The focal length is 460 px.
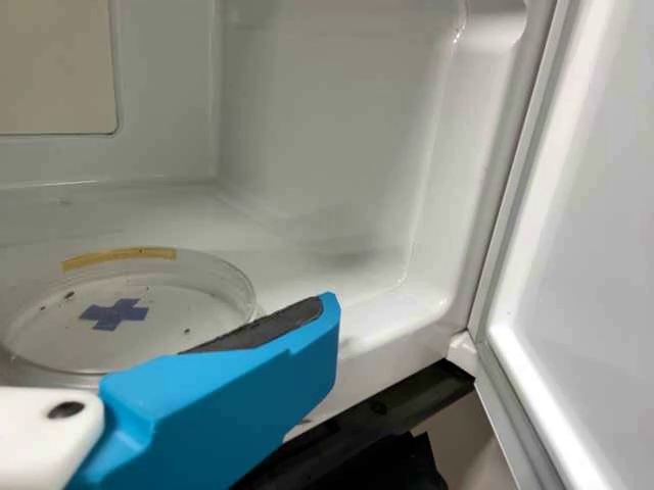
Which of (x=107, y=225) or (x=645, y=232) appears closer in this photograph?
(x=645, y=232)

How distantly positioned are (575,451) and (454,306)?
0.312 ft

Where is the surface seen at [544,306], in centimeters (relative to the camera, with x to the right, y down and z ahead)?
(8.9, 2.6, 19.1)

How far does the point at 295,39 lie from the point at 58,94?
165 mm

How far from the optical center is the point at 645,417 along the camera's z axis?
0.435 ft

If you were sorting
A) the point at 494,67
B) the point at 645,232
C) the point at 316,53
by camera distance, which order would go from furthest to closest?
the point at 316,53 > the point at 494,67 > the point at 645,232

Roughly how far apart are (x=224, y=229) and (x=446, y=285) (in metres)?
0.148

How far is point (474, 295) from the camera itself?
0.780 feet

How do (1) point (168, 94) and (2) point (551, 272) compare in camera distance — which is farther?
(1) point (168, 94)

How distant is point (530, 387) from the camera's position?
0.177 metres

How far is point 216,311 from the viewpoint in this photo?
0.202 metres

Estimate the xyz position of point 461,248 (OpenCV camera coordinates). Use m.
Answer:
(0.066, 0.002, 0.225)

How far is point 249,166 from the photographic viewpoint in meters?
0.347

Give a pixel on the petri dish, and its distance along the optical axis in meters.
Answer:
(168, 296), 0.210 meters

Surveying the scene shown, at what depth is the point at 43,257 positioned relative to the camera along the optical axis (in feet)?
0.778

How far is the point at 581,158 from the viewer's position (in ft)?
0.566

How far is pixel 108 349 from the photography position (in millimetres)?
175

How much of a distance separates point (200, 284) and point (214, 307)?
0.018 metres

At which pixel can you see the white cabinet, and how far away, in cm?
(327, 133), 27.9 cm
